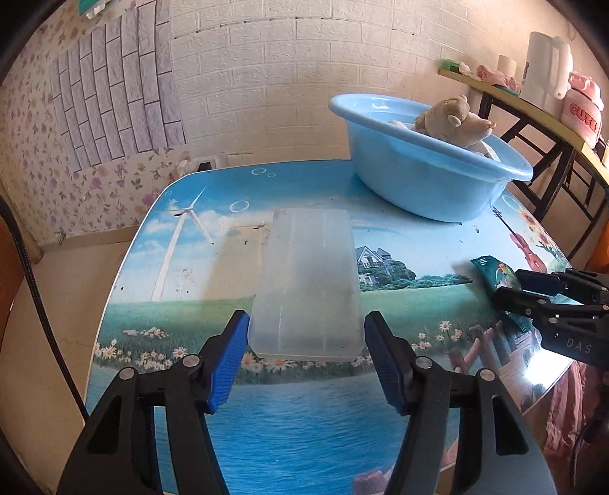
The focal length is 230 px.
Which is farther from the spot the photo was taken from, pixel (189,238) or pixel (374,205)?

pixel (374,205)

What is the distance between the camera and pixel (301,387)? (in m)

0.118 m

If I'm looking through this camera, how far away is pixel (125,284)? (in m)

0.164 m

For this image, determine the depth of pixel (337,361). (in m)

0.128 m

